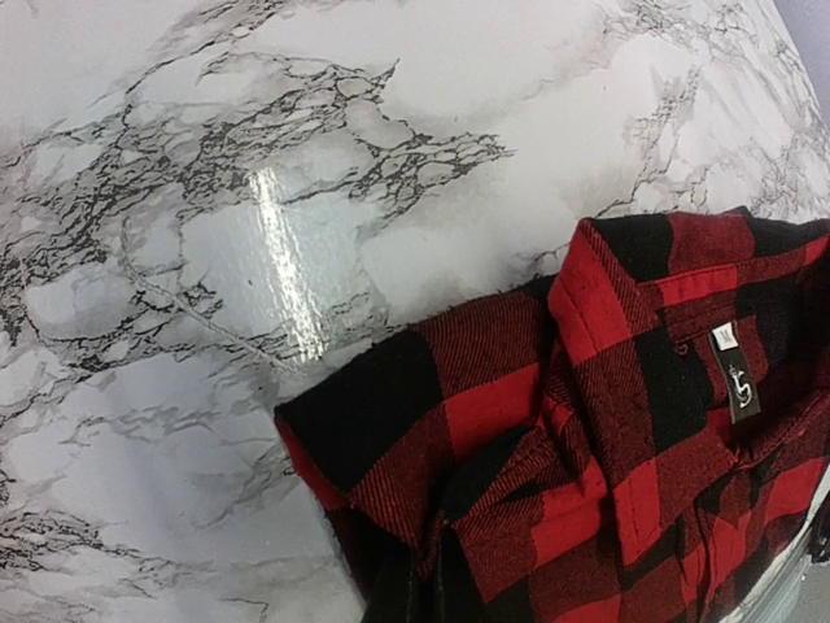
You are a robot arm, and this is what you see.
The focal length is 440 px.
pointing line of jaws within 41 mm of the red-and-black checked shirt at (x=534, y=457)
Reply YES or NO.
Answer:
YES.
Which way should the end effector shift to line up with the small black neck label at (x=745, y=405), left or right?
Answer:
Should be right.
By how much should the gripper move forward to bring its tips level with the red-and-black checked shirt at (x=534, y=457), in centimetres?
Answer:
2.1 cm from the fingertips.
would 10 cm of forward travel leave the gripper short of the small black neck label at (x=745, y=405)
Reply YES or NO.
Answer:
NO.
